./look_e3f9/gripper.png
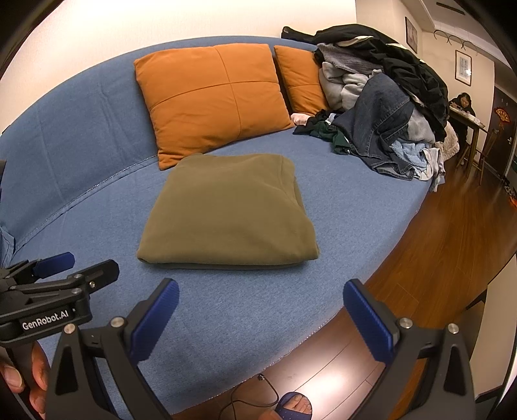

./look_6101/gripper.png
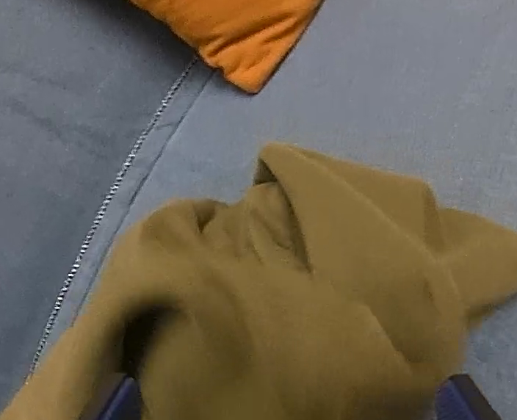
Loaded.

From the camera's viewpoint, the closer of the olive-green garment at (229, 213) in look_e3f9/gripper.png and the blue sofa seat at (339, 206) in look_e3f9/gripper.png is the olive-green garment.
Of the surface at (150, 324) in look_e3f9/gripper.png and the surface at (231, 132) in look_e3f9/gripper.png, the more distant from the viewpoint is the surface at (231, 132) in look_e3f9/gripper.png.
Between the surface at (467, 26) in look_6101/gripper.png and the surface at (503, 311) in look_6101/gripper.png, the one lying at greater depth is the surface at (467, 26) in look_6101/gripper.png.
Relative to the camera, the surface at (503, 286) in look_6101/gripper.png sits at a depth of eighteen centimetres.
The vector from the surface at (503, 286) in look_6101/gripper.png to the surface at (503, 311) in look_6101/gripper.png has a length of three centimetres.
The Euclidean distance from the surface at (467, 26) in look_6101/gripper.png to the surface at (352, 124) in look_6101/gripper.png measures twelve centimetres.
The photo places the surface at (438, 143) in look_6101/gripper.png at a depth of twenty-seven centimetres.
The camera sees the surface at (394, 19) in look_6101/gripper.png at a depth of thirty-five centimetres.
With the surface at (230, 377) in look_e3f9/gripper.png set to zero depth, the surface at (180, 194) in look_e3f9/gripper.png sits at fourteen centimetres.
